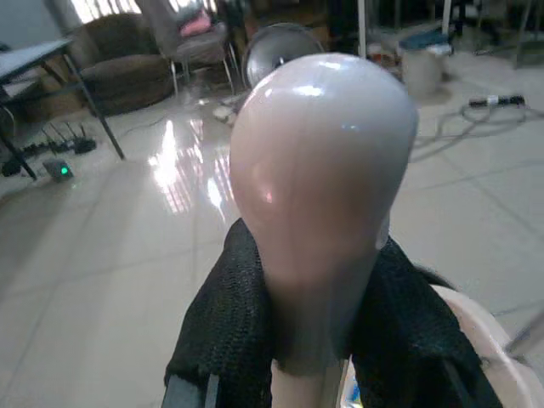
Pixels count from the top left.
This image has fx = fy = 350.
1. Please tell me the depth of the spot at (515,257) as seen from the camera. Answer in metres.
About 0.892 metres.
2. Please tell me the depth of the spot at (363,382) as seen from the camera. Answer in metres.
About 0.071 metres.
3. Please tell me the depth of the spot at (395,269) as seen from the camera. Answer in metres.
About 0.066 metres.
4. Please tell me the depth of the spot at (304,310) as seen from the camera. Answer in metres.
About 0.062 metres.
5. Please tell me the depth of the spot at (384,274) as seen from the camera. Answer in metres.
About 0.065 metres.
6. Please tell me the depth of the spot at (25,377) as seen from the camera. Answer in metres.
About 0.912 metres.
